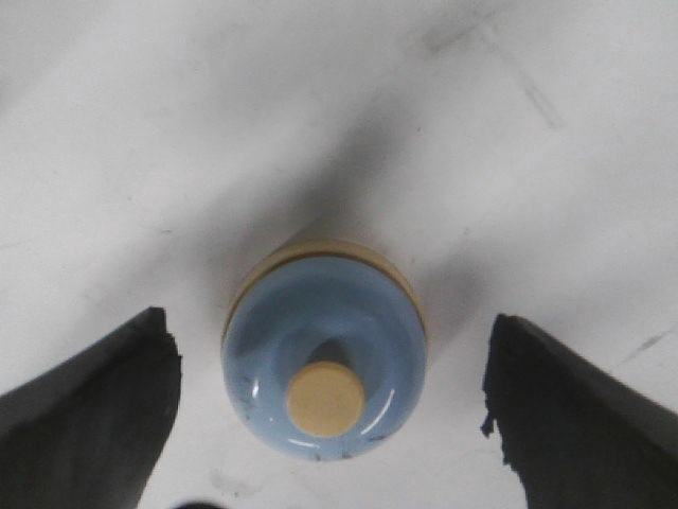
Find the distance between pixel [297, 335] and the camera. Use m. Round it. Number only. 0.13
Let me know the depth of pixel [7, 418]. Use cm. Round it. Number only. 7
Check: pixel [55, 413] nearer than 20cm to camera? Yes.
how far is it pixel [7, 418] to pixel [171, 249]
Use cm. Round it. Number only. 10
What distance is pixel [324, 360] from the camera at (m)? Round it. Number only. 0.13
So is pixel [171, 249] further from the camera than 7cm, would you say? Yes.
